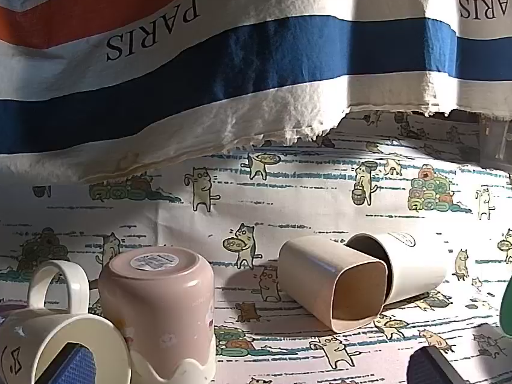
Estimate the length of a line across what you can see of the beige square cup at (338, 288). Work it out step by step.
Actual size ≈ 11.9 cm
Edges: (278, 263), (382, 306)
Size in the image = √((382 − 278)² + (306 − 263)²) = 113 px
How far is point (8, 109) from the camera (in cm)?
32.3
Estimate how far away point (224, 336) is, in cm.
33.0
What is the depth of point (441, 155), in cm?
52.3
